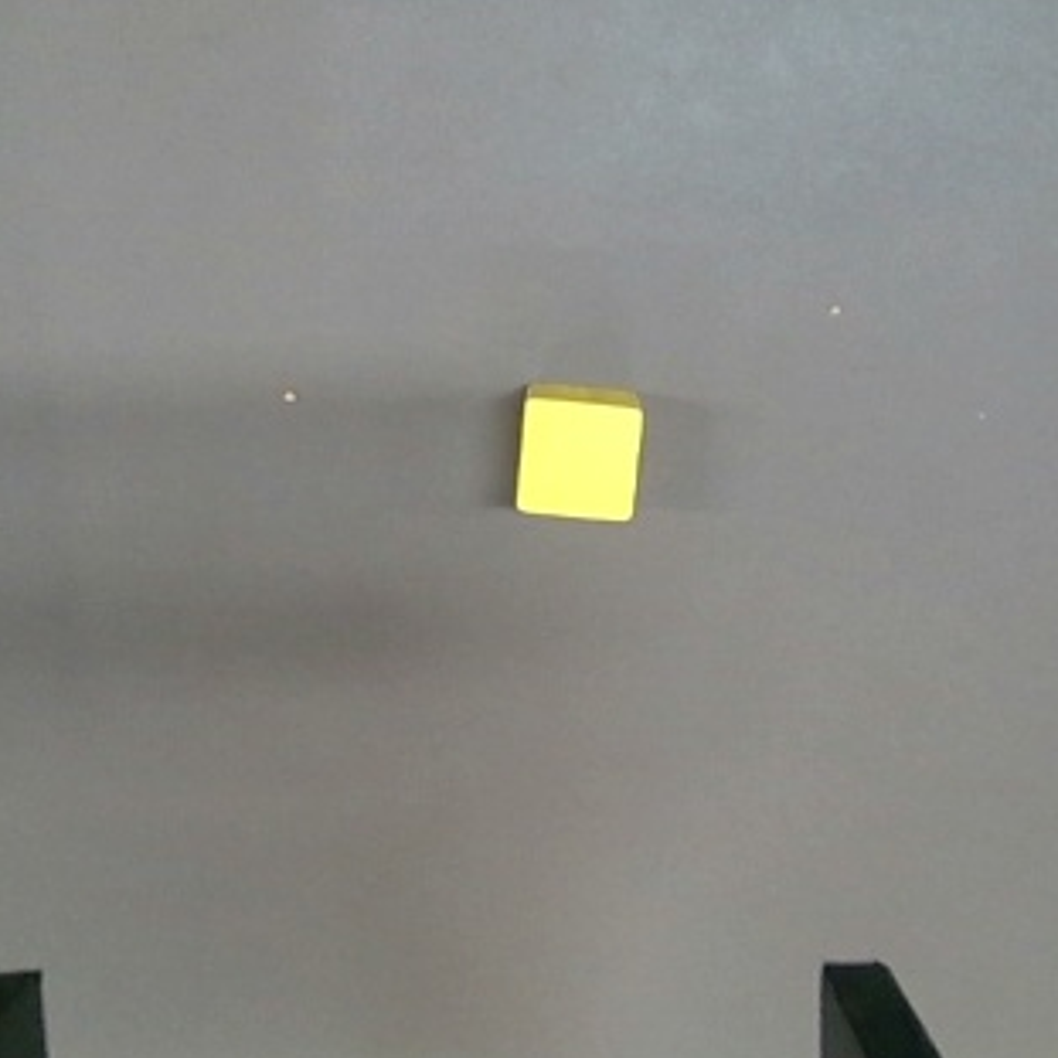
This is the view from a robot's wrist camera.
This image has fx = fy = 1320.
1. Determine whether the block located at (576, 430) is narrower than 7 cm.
Yes
